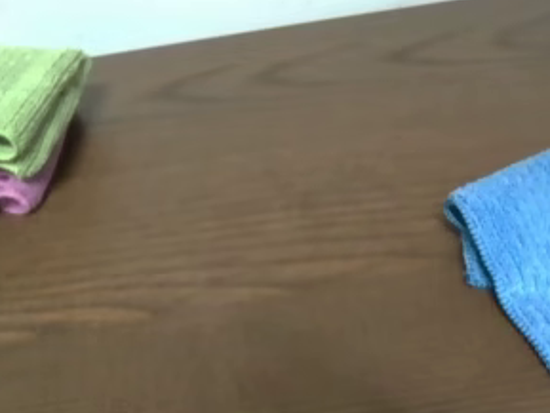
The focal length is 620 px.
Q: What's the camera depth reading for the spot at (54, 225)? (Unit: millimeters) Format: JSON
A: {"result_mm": 398}
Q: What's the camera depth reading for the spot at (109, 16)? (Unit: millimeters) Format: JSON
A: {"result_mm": 608}
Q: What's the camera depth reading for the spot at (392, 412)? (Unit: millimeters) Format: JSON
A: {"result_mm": 262}
